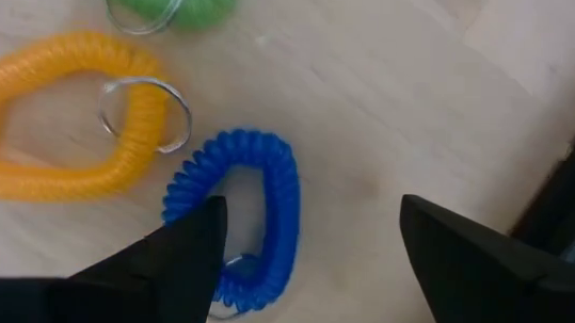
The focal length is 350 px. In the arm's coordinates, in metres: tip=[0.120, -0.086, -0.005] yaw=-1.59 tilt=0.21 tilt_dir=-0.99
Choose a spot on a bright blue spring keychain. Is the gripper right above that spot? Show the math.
Bright blue spring keychain: at (251, 148)
Spot straight below the gripper: (309, 205)
Gap right in the picture ~ -0.019 m
Gap up in the picture ~ 0.021 m
Picture right, in the arm's axes = (cos(yaw), sin(yaw)) = (cos(-1.59), sin(-1.59)) = (-0.019, -1.000)
Picture up, in the arm's axes = (-sin(yaw), cos(yaw)) = (1.000, -0.019)
Move = gap right * picture right + gap up * picture up = -0.019 * (-0.019, -1.000) + 0.021 * (1.000, -0.019) = (0.021, 0.019) m
New position = tip + move = (0.120, -0.086) + (0.021, 0.019) = (0.141, -0.067) m
Length of the move = sqrt(0.021**2 + 0.019**2) = 0.028 m
Lined up (within 0.02 m)? 0.028 >= 0.02, so no
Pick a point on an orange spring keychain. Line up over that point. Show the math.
Orange spring keychain: at (80, 51)
Spot straight below the gripper: (309, 205)
Gap right in the picture ~ -0.063 m
Gap up in the picture ~ 0.048 m
Picture right, in the arm's axes = (cos(yaw), sin(yaw)) = (cos(-1.59), sin(-1.59)) = (-0.019, -1.000)
Picture up, in the arm's axes = (-sin(yaw), cos(yaw)) = (1.000, -0.019)
Move = gap right * picture right + gap up * picture up = -0.063 * (-0.019, -1.000) + 0.048 * (1.000, -0.019) = (0.049, 0.062) m
New position = tip + move = (0.120, -0.086) + (0.049, 0.062) = (0.169, -0.024) m
Length of the move = sqrt(0.049**2 + 0.062**2) = 0.079 m
Lined up already (within 0.02 m)? 0.079 >= 0.02, so no
